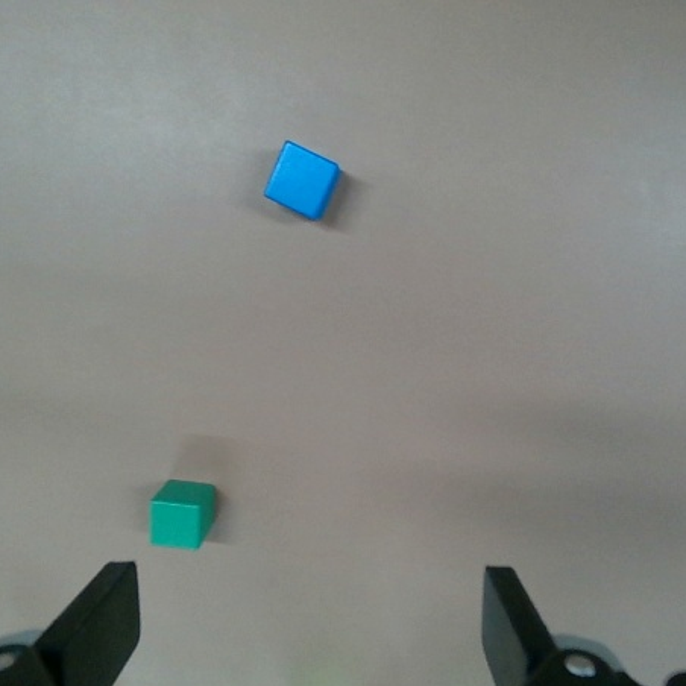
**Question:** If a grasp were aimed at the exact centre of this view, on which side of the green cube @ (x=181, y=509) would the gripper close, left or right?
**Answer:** Right.

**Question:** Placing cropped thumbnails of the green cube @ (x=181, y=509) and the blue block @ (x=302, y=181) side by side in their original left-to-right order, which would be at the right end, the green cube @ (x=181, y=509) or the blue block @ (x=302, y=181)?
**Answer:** The blue block.

